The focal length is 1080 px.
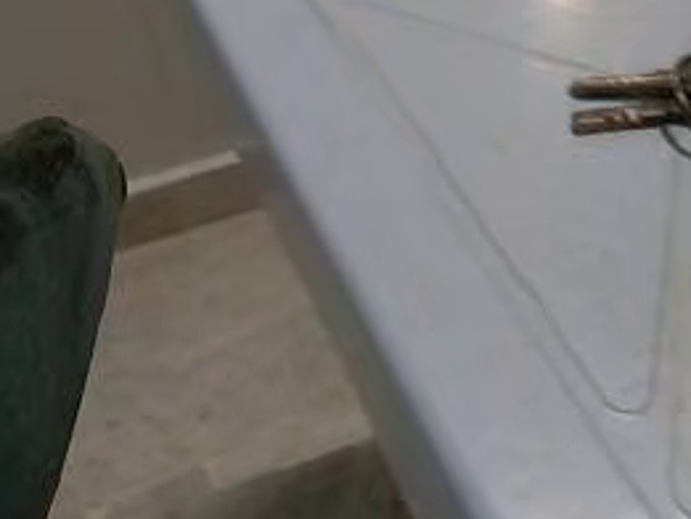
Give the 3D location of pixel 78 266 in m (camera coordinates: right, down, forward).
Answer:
(-0.023, 0.000, 0.091)

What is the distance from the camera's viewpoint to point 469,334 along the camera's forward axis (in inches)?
8.43

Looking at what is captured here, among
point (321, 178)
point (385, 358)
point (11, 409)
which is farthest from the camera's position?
point (321, 178)

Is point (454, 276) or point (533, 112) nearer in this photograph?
point (454, 276)

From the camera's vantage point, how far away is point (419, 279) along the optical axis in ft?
0.74

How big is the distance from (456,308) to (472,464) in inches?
1.39

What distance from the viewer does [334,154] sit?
0.25 m

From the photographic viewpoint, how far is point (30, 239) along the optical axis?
7.9 cm

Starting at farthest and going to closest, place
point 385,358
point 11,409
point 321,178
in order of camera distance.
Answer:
point 321,178
point 385,358
point 11,409

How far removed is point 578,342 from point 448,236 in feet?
0.12

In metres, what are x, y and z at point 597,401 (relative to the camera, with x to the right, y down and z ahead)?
(0.047, 0.026, 0.204)

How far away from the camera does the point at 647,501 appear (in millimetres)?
190

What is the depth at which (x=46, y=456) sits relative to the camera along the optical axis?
85mm

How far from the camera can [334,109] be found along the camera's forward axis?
0.856 ft

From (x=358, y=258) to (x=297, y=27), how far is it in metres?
0.08

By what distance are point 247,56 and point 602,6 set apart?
9.8cm

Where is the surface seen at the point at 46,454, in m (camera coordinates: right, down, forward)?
(-0.023, 0.015, 0.085)

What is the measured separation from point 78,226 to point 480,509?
11.8 cm

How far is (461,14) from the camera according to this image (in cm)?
28.4

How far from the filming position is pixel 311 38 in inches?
11.03

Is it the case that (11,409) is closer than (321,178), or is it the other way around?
(11,409)

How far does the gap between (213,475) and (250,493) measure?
3.9cm

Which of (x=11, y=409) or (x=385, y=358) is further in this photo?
(x=385, y=358)
